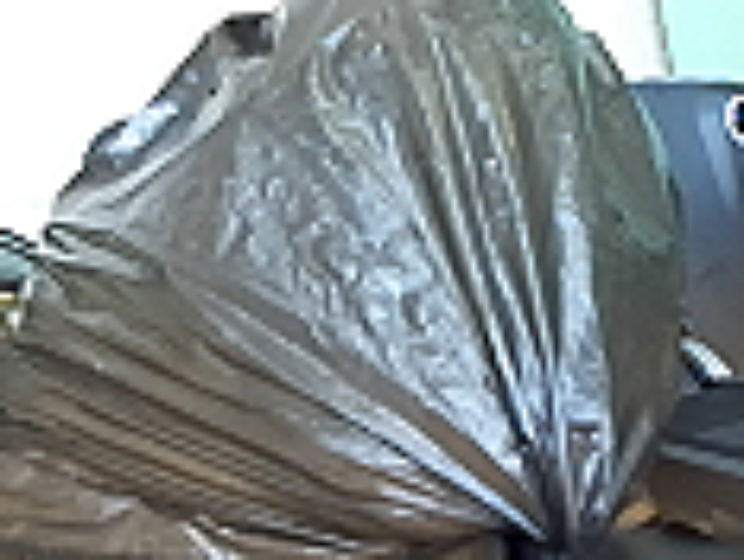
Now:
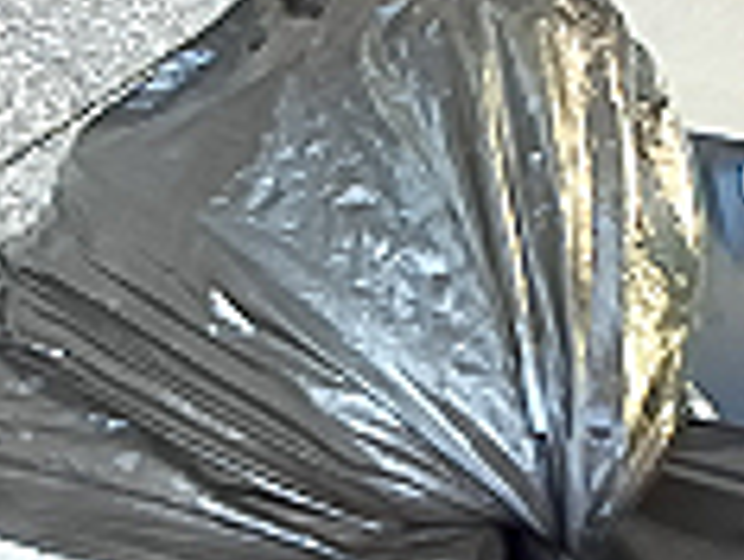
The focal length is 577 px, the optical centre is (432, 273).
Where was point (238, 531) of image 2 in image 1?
out of view
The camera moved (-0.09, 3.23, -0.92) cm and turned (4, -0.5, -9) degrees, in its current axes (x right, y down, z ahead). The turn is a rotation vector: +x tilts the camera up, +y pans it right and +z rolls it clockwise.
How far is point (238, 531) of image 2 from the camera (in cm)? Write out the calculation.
In image 1: out of view, so can't triangulate
Depth by eye ≈ 13.0 cm
